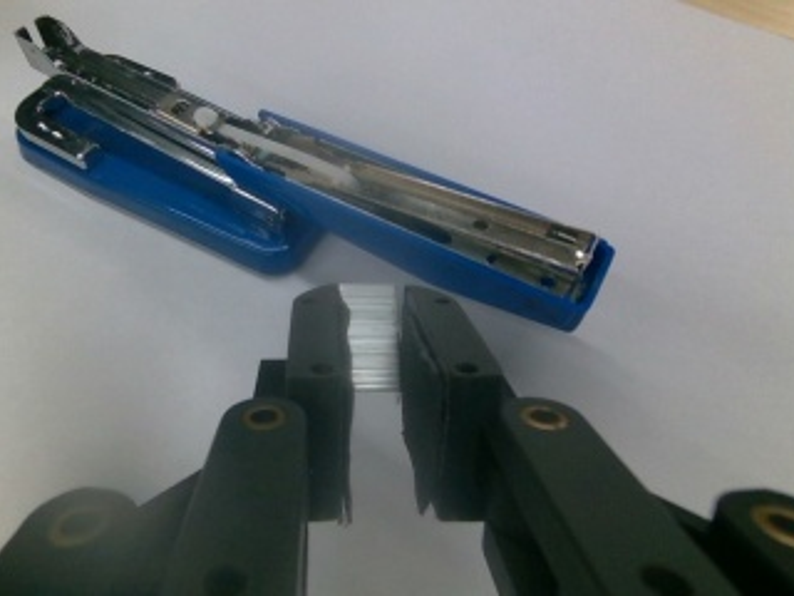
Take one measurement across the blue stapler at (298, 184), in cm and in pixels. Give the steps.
Real size ≈ 4.7 cm
Edge pixels: (264, 272), (320, 132)
Size in the image = √((320 − 264)² + (272 − 132)²) = 151 px
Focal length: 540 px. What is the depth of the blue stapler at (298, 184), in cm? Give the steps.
Depth = focal length × real size ÷ size in the image = 540 × 4.7 ÷ 151 = 16.8 cm
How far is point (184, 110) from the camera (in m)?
0.18
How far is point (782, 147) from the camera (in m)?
0.20
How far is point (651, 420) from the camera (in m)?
0.15
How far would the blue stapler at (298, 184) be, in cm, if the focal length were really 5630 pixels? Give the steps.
Depth = focal length × real size ÷ size in the image = 5630 × 4.7 ÷ 151 = 175.2 cm
